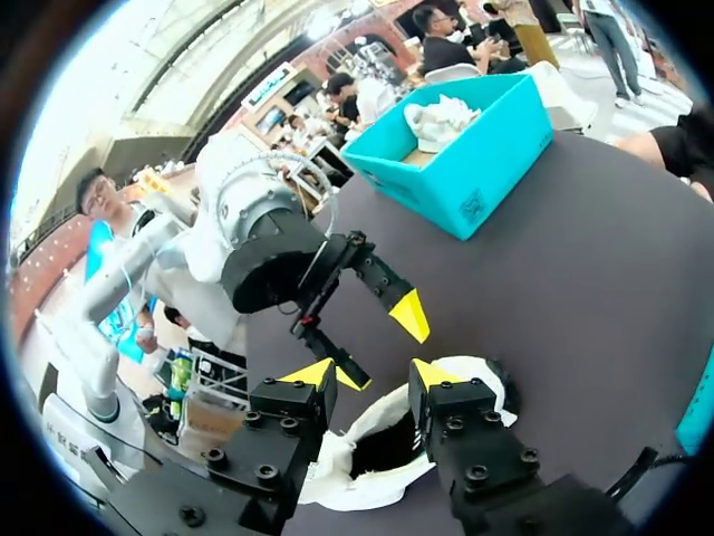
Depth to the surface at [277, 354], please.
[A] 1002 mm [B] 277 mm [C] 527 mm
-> [C] 527 mm
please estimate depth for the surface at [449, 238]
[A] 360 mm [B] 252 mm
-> [A] 360 mm
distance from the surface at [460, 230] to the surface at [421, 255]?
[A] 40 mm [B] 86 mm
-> [B] 86 mm
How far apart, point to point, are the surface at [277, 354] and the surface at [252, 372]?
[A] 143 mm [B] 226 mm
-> [A] 143 mm
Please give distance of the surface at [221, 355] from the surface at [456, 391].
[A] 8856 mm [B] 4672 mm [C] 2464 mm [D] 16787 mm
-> [C] 2464 mm
